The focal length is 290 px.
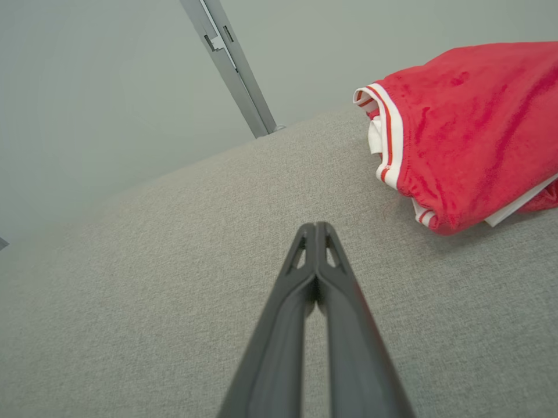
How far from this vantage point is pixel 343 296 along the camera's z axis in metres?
0.072

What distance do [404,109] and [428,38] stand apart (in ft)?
1.956

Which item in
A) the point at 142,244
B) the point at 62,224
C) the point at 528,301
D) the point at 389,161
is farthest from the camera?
the point at 62,224

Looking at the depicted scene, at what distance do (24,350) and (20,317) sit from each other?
0.074 m

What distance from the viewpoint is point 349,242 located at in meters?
0.220

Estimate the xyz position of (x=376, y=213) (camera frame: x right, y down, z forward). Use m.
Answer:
(0.079, 0.004, 0.227)

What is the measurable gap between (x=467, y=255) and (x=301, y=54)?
640 mm

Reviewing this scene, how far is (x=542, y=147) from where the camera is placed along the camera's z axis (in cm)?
15.6

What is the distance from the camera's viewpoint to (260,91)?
72.7cm

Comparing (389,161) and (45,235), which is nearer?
(389,161)

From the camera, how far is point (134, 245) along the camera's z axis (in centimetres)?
35.0

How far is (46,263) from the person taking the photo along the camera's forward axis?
44.0 cm

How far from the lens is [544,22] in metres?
0.609

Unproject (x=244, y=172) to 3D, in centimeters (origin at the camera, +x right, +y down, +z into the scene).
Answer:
(-4.3, -4.7, 36.8)

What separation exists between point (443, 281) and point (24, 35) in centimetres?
92.1

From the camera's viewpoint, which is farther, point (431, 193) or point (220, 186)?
point (220, 186)

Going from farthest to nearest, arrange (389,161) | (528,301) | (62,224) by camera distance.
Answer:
1. (62,224)
2. (389,161)
3. (528,301)

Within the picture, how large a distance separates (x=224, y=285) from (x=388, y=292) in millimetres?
131

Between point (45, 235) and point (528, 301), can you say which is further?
point (45, 235)

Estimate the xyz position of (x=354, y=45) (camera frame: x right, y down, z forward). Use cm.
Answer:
(17.7, -38.6, 65.7)

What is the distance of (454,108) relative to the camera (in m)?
0.197

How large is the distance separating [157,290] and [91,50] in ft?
2.179

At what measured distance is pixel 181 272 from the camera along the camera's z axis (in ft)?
0.910
